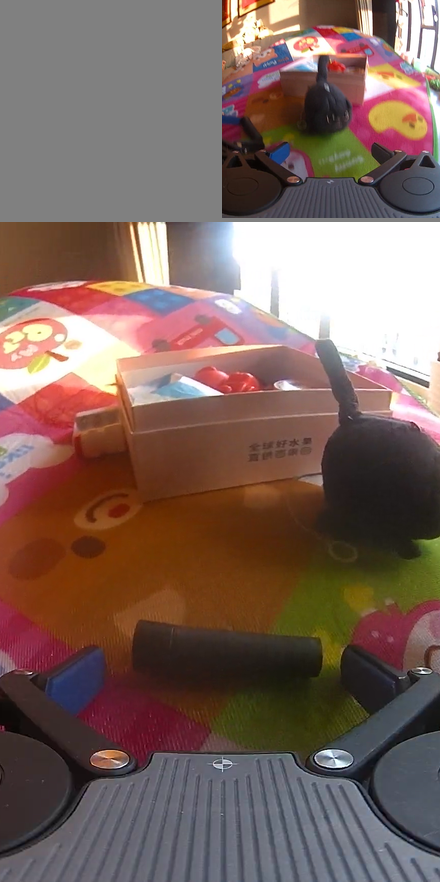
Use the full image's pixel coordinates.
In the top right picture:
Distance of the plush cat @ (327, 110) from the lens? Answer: 6.6 inches.
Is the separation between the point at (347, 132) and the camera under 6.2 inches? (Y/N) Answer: N.
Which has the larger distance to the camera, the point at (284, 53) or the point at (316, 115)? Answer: The point at (284, 53).
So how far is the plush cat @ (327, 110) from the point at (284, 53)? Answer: 21.4 inches.
